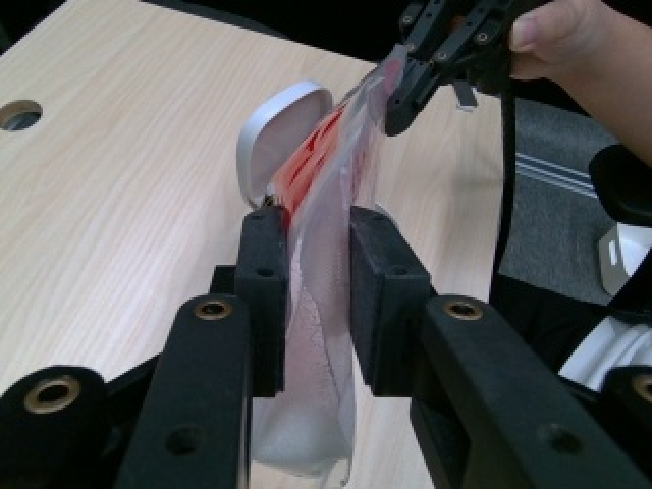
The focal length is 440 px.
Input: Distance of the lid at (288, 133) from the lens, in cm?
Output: It's 27.7 cm away.
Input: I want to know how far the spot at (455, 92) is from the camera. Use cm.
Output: 54.9 cm from the camera.
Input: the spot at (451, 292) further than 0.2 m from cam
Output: yes
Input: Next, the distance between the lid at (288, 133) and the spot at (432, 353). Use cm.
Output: Looks like 22.4 cm.
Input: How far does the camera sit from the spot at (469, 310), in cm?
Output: 8.0 cm, roughly.
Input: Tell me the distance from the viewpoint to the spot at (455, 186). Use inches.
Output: Its depth is about 18.5 in.
